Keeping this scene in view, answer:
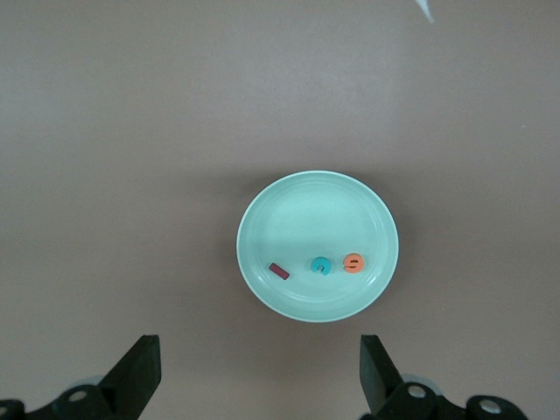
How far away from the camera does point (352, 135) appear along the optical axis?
0.403 meters

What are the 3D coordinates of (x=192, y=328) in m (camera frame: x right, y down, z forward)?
(-0.130, 0.165, 0.486)

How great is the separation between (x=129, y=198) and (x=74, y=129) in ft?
0.354

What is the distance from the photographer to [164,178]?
433 mm

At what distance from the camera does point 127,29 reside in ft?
1.284

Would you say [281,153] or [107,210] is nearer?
[281,153]

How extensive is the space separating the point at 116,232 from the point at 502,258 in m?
0.506

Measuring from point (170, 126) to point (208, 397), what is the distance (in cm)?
40.2

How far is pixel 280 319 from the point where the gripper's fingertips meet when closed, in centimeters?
32.0

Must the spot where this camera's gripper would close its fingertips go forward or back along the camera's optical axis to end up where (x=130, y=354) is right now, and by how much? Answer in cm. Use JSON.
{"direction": "back", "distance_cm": 3.4}

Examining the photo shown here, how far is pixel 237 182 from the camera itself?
428 mm

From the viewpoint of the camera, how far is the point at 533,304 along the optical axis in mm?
439

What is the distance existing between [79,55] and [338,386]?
1.823 ft

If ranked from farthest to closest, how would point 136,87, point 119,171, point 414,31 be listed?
point 119,171 > point 136,87 > point 414,31

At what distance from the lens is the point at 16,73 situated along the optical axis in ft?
1.356

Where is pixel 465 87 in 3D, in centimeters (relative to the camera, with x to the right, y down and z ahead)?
(20.7, -14.4, 38.1)

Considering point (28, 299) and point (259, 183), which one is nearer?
point (259, 183)

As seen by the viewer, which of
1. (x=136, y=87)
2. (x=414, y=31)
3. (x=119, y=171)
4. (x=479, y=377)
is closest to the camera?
(x=414, y=31)

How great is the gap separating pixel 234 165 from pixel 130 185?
0.463ft

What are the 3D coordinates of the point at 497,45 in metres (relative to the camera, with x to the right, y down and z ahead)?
(0.235, -0.184, 0.368)

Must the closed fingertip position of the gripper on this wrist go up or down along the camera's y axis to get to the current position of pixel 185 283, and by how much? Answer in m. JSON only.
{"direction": "down", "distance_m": 0.034}

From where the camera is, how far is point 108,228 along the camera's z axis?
1.498ft

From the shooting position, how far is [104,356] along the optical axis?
50.9 centimetres

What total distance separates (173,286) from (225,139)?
216 mm

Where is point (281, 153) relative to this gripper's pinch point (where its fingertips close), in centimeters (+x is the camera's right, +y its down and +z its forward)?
(0.9, -13.6, 25.1)

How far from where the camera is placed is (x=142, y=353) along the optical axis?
0.132 metres

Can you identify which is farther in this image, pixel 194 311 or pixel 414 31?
pixel 194 311
